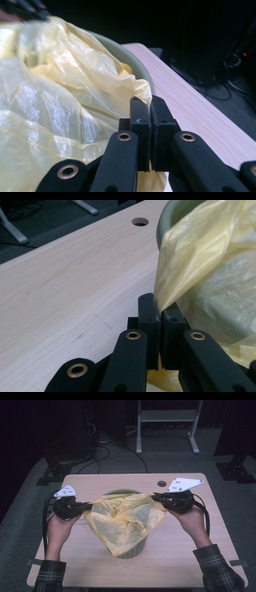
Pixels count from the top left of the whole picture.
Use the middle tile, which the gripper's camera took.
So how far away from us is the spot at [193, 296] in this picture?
Looking through the camera, the spot at [193, 296] is about 4.3 inches away.

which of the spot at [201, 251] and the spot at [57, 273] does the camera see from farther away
For the spot at [201, 251] versus the spot at [57, 273], the deeper object is the spot at [57, 273].

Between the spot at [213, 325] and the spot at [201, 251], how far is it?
distance from the spot at [201, 251] to the spot at [213, 325] is roughly 2.0 inches

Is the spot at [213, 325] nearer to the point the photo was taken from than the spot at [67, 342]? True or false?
true

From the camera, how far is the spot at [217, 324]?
From the viewpoint of this photo, the spot at [217, 324] is 4.2 inches away.

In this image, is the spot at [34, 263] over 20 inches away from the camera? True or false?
false

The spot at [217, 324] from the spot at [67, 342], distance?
Between the spot at [217, 324] and the spot at [67, 342], the distance is 9.3 inches.

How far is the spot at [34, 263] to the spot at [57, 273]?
The 3D distance between the spot at [34, 263] and the spot at [57, 273] comes to 2.5 inches.

